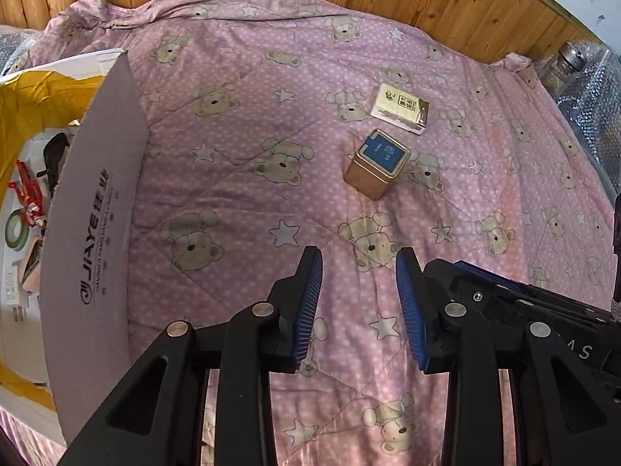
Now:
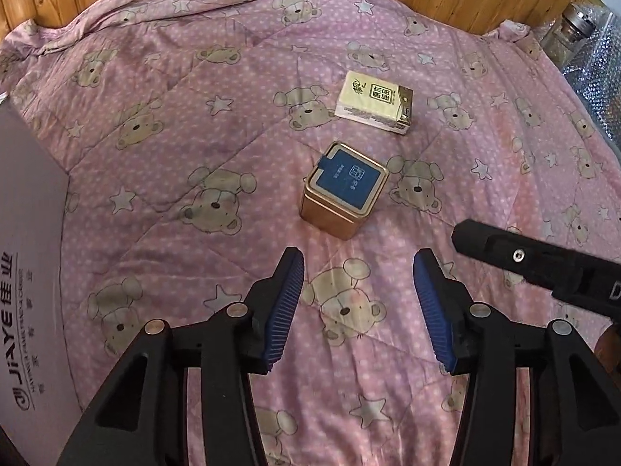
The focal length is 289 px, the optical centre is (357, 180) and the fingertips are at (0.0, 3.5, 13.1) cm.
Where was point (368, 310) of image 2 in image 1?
[389, 248]
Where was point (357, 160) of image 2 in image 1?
[390, 142]
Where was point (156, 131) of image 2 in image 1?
[233, 107]
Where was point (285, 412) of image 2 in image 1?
[321, 319]
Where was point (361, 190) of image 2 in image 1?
[392, 161]
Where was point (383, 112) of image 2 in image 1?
[407, 116]
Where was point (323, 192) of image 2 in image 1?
[367, 158]
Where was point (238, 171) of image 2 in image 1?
[300, 144]
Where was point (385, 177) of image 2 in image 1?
[407, 157]
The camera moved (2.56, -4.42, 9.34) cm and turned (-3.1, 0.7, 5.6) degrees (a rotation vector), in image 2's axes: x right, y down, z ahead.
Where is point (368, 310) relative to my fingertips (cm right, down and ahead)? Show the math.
Same point in image 1: (389, 248)
Lens distortion: too large to triangulate
Depth ≈ 19.7 cm
Right of the camera ≈ 0.8 cm
Down from the camera ≈ 9.6 cm
Offset = (right, down, depth) − fingertips = (0.8, 9.6, 19.7) − (0.0, 3.5, 13.1) = (0.8, 6.1, 6.6) cm
Between the fingers? no
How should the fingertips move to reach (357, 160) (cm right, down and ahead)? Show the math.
Same point in image 1: (390, 142)
Lens distortion: small
Without the rotation = (390, 142) rotated by (3.1, -0.7, -5.6) degrees = (382, 123)
Disparity in y = 123 − 160 = -37 px
Pixels from centre = 123 − 180 = -57 px
Depth = (focal length × move down − pixels from centre × move ahead) ÷ disparity = (289 × (-4.42) − (-57) × 9.34) ÷ (-37) = (-1277.38 − (-532.38)) ÷ (-37) = -745 ÷ (-37) = 20.1 cm
Right of the camera = (x − centre x) × depth ÷ focal length = (357 − 357) × 20.1 ÷ 289 = 0.0 cm
Down from the camera = (y − centre y) × depth ÷ focal length = (160 − 180) × 20.1 ÷ 289 = -1.4 cm
Offset = (right, down, depth) − fingertips = (0.0, -1.4, 20.1) − (0.0, 3.5, 13.1) = (0.0, -4.9, 7.0) cm
Between the fingers? no
